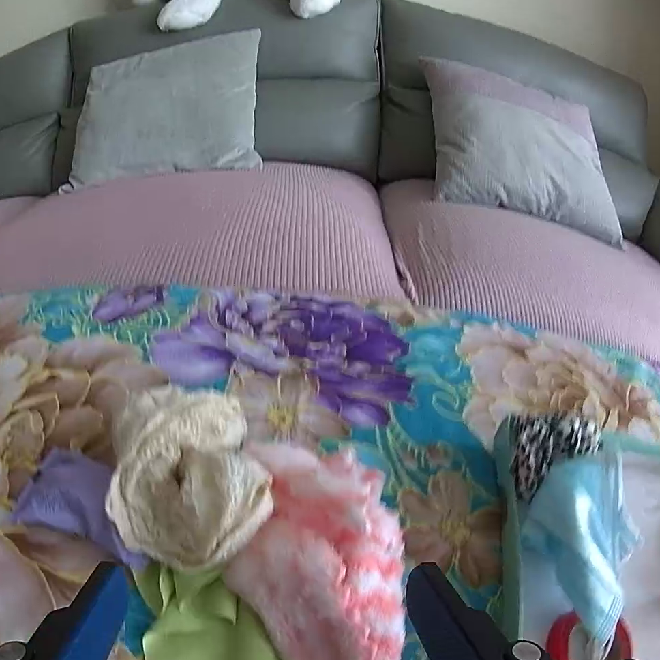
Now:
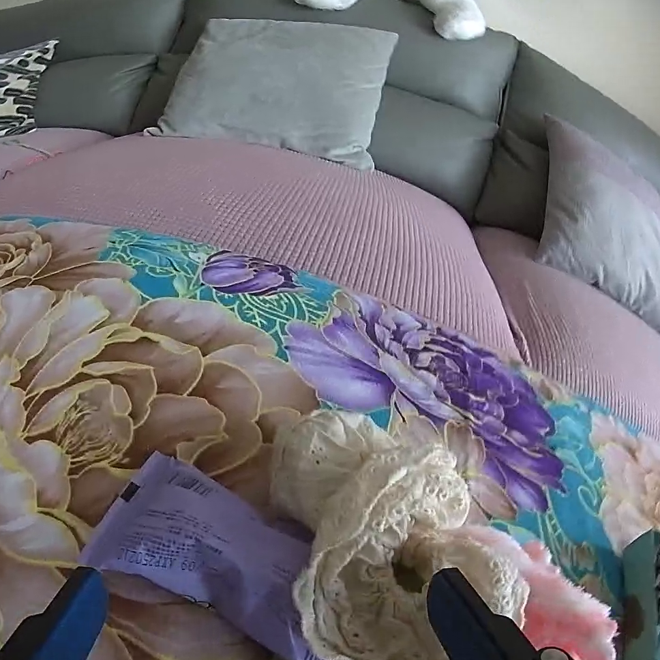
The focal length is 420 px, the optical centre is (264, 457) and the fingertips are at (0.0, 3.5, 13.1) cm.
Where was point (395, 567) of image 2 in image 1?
[179, 483]
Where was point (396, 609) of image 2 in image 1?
[174, 509]
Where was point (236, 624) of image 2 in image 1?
[97, 543]
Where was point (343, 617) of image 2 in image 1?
[149, 522]
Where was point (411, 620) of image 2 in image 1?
[180, 514]
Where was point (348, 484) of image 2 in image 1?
[129, 433]
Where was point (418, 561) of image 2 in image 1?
[183, 474]
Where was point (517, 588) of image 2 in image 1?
[247, 478]
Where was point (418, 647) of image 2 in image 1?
[187, 532]
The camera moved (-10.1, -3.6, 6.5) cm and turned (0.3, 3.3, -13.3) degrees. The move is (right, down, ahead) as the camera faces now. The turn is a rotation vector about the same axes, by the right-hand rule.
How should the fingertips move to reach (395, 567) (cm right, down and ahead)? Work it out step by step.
Same point in image 1: (179, 483)
Lens distortion: small
With the camera's turn undone = (179, 483) rotated by (-0.3, -3.3, 13.3) degrees = (150, 462)
Shift in x = 150 - 395 = -245 px
Pixels from centre = 150 - 264 = -114 px
Depth = (focal length * move right - pixels from centre * move ahead) / shift = (420 * (-10.1) - (-114) * 6.5) / (-245) = (-4242 - (-741)) / (-245) = -3501 / (-245) = 14.3 cm
Right of the camera ~ 4.7 cm
Down from the camera ~ 4.0 cm
Offset = (right, down, depth) - fingertips = (4.7, 4.0, 14.3) - (0.0, 3.5, 13.1) = (4.7, 0.5, 1.2) cm
Between the fingers? maybe
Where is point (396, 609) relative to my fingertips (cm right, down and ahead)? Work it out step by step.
Same point in image 1: (174, 509)
Lens distortion: noticeable, but triangulation still works here
With the camera's turn undone = (174, 509) rotated by (-0.3, -3.3, 13.3) degrees = (138, 487)
Shift in x = 138 - 396 = -258 px
Pixels from centre = 138 - 264 = -126 px
Depth = (focal length * move right - pixels from centre * move ahead) / shift = (420 * (-10.1) - (-126) * 6.5) / (-258) = (-4242 - (-819)) / (-258) = -3423 / (-258) = 13.3 cm
Right of the camera ~ 4.5 cm
Down from the camera ~ 5.3 cm
Offset = (right, down, depth) - fingertips = (4.5, 5.3, 13.3) - (0.0, 3.5, 13.1) = (4.5, 1.8, 0.2) cm
Between the fingers? maybe
